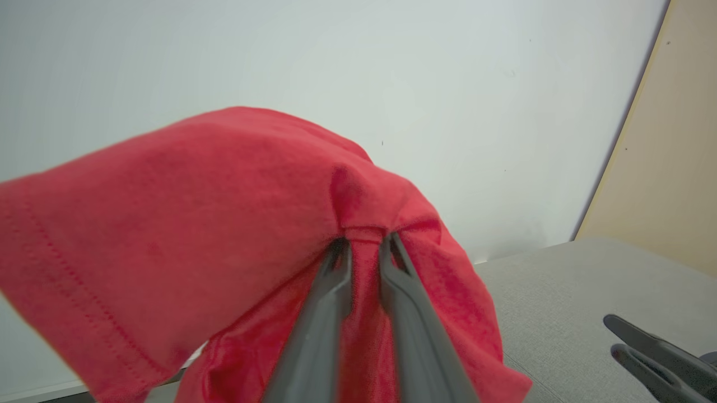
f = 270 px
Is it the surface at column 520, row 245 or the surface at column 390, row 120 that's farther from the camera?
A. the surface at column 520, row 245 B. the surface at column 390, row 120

A

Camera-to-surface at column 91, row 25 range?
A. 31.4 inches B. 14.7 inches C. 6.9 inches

B

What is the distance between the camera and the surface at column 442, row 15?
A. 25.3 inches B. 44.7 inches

A

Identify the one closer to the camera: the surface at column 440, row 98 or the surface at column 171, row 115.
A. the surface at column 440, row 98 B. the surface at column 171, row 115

B

